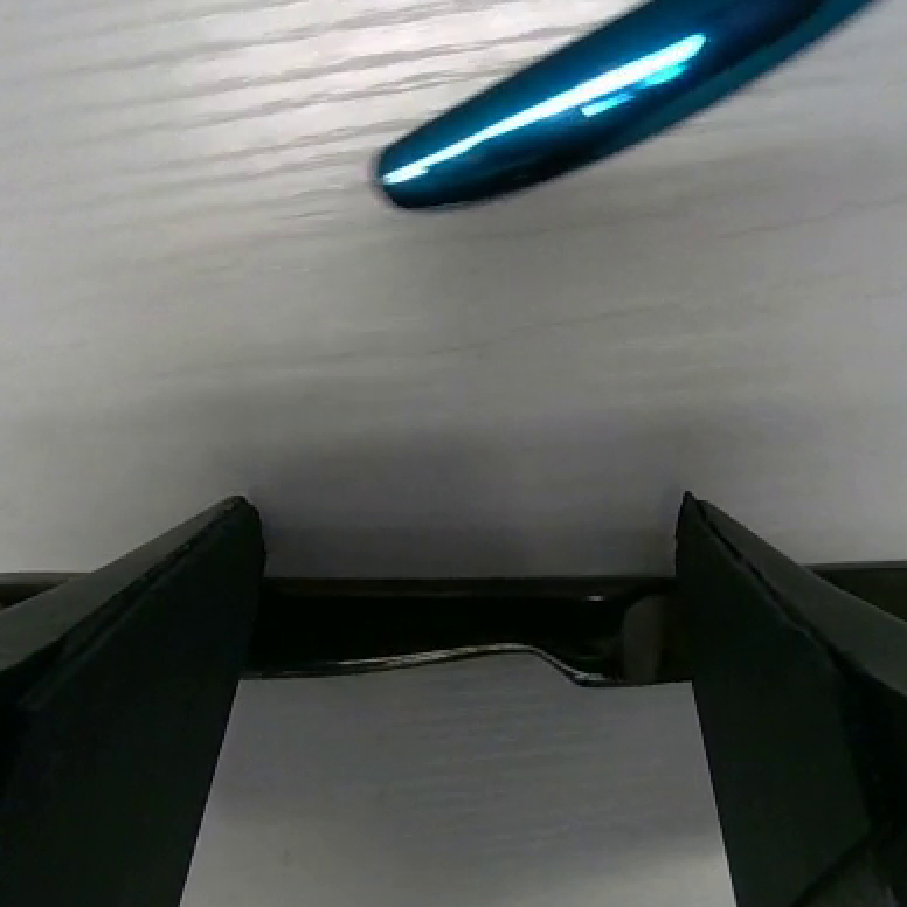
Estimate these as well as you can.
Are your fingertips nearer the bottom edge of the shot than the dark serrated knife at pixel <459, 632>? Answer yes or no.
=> no
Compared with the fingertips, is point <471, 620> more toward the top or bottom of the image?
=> bottom
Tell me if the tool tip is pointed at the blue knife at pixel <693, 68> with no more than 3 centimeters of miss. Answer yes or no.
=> no
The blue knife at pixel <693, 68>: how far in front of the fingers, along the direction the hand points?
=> 3.8 centimeters
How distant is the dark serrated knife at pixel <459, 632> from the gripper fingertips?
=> 1.9 centimeters
